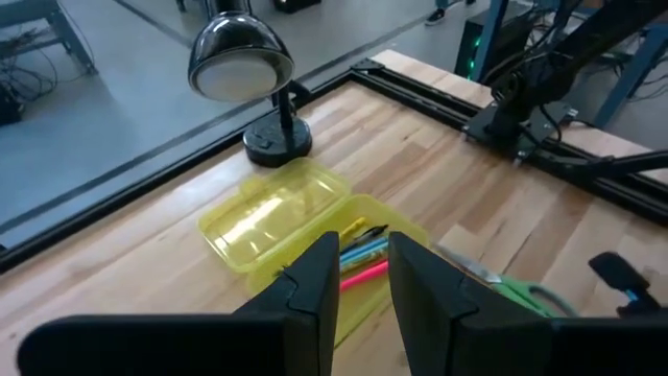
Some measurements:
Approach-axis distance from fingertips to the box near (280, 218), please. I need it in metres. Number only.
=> 0.385
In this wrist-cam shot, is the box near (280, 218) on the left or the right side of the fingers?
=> left
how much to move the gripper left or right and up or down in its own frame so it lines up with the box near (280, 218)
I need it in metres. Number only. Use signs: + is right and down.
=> (-0.099, 0.165)
